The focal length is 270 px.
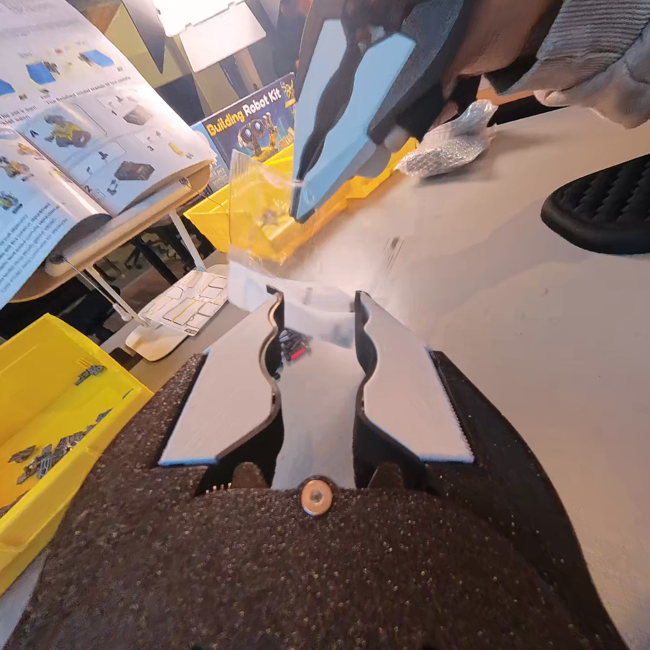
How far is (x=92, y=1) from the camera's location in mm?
442

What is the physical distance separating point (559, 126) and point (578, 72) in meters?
0.358

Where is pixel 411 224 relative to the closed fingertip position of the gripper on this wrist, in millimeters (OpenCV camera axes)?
(124, -129, 239)

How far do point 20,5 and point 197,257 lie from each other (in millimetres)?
362

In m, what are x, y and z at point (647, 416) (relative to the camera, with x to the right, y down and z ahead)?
(0.177, 0.050, 0.149)

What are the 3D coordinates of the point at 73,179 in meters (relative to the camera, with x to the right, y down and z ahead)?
(-0.307, -0.177, 0.334)

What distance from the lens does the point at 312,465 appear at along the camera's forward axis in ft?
0.664

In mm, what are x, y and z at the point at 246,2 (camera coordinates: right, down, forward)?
(-167, -683, 577)

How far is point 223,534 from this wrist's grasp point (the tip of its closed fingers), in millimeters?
118

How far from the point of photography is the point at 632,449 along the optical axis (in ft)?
0.469

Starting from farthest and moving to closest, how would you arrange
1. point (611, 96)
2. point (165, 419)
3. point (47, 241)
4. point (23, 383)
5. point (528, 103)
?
point (528, 103) > point (23, 383) > point (47, 241) > point (611, 96) > point (165, 419)

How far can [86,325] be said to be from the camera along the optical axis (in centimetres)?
169.4

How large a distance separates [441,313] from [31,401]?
583 millimetres

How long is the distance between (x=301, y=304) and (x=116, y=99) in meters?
0.452

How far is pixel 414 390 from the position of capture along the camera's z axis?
8.0 cm

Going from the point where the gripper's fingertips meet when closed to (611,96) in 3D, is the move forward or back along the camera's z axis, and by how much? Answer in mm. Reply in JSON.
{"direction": "forward", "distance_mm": 29}

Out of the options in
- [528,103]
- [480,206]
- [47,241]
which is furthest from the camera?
[528,103]

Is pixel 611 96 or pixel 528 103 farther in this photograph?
pixel 528 103

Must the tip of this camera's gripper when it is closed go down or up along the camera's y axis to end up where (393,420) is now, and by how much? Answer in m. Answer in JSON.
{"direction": "down", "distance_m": 0.040}

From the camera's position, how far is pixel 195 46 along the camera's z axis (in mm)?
575

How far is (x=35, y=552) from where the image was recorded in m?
0.234

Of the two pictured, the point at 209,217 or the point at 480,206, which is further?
the point at 209,217

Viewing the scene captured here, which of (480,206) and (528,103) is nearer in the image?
(480,206)

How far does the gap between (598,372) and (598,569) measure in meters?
0.108

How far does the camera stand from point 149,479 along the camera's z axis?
0.058 metres

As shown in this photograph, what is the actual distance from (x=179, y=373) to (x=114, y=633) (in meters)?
0.058

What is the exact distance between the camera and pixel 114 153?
0.345 m
